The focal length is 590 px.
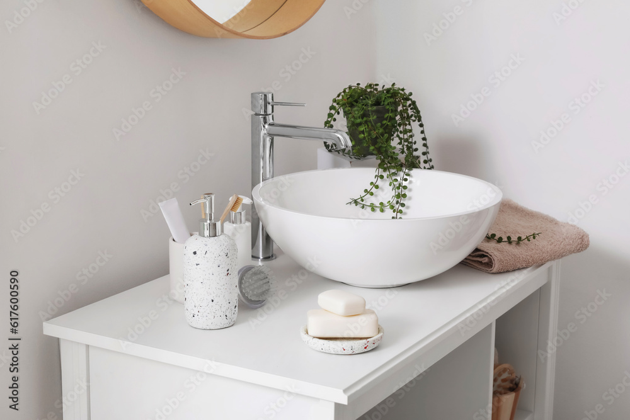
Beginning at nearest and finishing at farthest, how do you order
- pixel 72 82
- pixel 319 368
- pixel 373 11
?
pixel 319 368
pixel 72 82
pixel 373 11

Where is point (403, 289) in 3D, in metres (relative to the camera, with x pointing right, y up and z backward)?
(0.15, -0.13, -0.98)

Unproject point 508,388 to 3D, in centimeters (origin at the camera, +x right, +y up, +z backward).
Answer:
(43, -39, -129)

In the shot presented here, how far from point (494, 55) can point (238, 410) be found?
3.85ft

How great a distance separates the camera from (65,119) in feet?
2.88

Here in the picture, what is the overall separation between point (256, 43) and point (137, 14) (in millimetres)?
325

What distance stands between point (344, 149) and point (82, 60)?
17.3 inches

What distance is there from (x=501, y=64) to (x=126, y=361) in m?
1.19

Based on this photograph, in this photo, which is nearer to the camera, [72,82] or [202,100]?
[72,82]

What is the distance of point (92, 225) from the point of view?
3.09 feet

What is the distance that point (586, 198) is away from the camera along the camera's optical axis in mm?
1454

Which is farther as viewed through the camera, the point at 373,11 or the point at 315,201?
the point at 373,11

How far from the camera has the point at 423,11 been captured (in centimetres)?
163

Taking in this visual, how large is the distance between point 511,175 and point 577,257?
26 cm

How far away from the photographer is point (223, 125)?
1187 millimetres

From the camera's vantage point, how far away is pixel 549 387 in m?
1.31

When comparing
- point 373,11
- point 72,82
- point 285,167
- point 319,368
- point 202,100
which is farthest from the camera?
point 373,11

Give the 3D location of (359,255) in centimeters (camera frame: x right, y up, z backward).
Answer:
(7, -7, -89)

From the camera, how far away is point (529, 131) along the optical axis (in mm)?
1510

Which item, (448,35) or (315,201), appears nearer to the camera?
(315,201)

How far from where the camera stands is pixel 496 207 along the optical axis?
97 centimetres

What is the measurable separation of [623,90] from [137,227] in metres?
1.12

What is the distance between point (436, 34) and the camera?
5.32 ft
